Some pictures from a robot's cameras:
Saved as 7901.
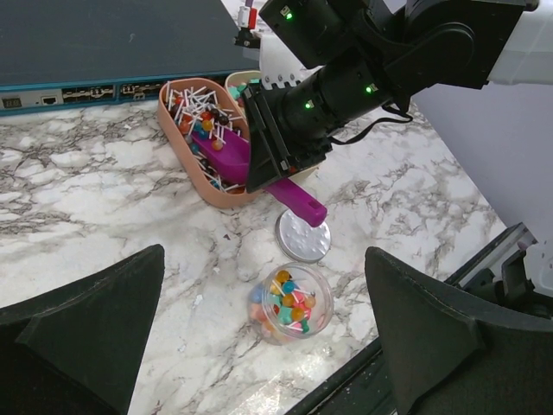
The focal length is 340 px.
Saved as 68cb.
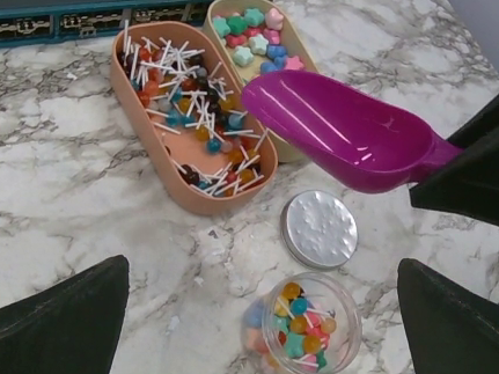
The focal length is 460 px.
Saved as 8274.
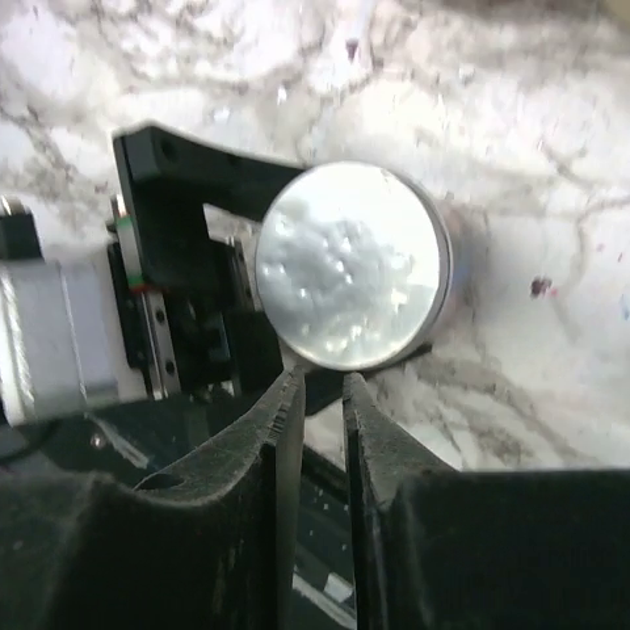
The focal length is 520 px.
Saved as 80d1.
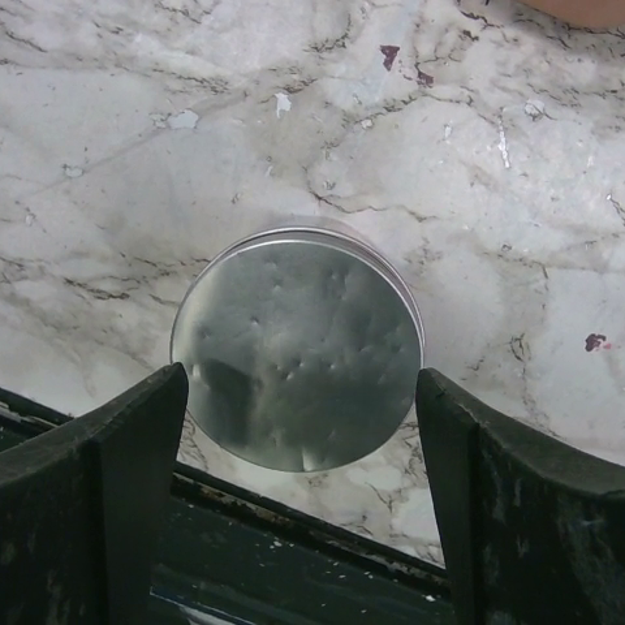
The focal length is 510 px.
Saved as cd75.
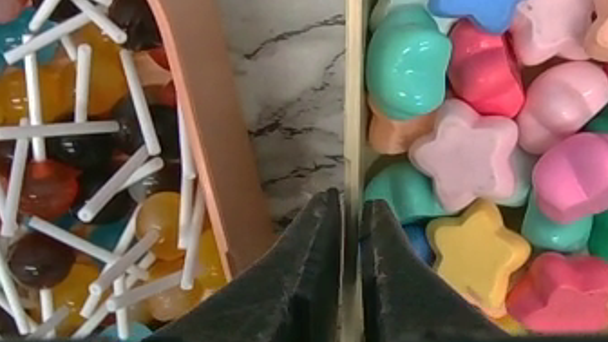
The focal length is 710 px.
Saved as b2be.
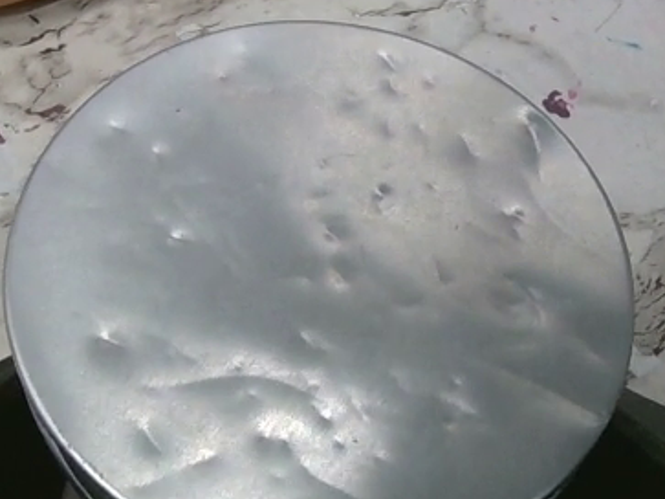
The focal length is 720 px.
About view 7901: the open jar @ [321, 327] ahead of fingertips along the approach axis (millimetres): 61
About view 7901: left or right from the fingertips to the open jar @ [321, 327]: right
